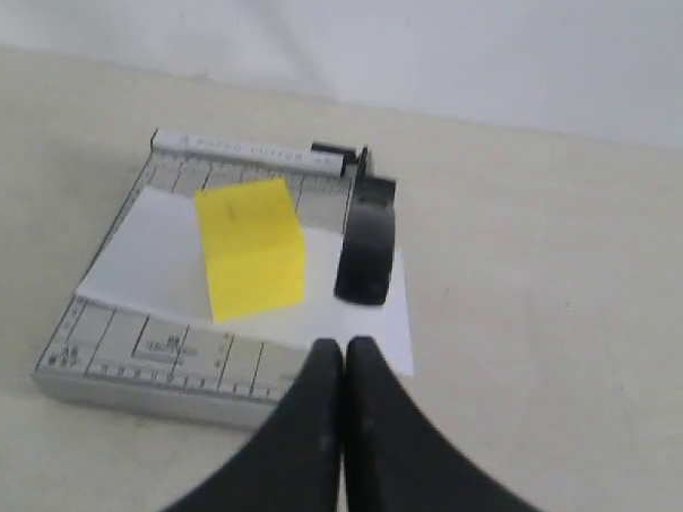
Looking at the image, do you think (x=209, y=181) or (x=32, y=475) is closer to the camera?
(x=32, y=475)

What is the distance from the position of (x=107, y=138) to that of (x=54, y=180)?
0.069m

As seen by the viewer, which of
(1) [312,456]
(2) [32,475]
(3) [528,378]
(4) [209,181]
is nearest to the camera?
(1) [312,456]

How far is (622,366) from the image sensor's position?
42.2 cm

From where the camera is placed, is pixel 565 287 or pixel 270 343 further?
pixel 565 287

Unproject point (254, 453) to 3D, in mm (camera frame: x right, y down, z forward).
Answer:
(-11, 26, 76)

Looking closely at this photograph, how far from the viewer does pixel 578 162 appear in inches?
22.68

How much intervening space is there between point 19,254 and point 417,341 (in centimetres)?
31.9

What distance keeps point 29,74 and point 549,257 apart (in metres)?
0.568

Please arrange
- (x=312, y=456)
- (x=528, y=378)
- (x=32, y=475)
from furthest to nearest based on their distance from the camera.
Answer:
(x=528, y=378)
(x=32, y=475)
(x=312, y=456)

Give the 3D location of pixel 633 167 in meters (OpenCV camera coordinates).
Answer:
(0.303, -0.092, 0.576)

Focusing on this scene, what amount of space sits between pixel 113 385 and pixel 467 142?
41.2 centimetres

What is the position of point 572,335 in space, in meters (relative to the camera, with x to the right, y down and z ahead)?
(0.179, 0.061, 0.436)

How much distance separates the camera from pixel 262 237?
0.350 m

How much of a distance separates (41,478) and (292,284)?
187 mm

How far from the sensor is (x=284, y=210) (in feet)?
1.200

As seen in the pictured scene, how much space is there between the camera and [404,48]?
53.5 cm

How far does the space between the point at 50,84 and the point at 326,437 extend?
2.085 ft

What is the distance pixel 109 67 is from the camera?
2.041 ft

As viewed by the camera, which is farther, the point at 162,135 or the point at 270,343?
the point at 162,135

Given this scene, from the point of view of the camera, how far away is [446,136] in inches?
23.15

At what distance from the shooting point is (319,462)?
0.073 meters

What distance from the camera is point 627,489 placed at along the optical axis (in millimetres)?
363
